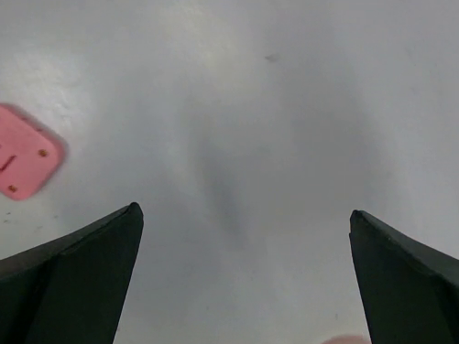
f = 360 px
left or right: the pink adapter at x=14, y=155 position relative to gripper in the image? Answer in JSON. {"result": "left"}
With a forward move of 7.2 inches, do the fingertips end up short of where they'd be level with the pink adapter? Answer in JSON. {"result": false}
